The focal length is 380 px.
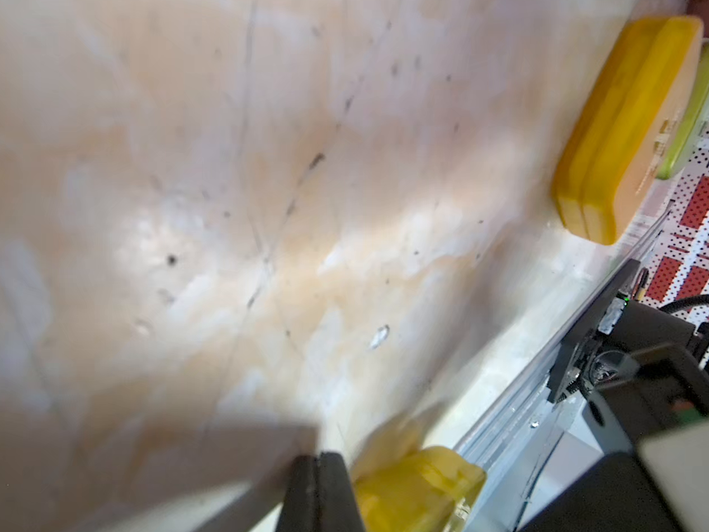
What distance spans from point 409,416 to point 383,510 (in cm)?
3.1

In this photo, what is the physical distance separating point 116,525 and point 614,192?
172 millimetres

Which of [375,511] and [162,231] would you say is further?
[375,511]

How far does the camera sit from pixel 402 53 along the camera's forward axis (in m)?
0.067

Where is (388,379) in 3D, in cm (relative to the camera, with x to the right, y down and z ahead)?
(0.9, 3.1, 11.4)

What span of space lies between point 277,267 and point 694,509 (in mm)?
117

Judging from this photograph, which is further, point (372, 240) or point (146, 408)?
point (372, 240)

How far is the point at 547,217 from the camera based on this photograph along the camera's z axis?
0.164m

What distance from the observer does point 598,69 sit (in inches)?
5.53

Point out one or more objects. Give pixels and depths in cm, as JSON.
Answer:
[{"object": "orange-yellow pillbox", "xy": [626, 131], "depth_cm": 14.5}]

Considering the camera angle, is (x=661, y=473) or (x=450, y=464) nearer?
(x=661, y=473)

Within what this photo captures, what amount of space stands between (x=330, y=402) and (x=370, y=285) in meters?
0.030

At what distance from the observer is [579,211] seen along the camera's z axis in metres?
0.163

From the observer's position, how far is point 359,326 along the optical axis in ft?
0.298

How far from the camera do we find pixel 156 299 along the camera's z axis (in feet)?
0.162

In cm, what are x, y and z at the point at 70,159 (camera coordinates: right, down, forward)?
(-3.0, -1.0, 3.6)

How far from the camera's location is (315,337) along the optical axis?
8.0cm

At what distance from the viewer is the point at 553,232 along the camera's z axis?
7.07 inches
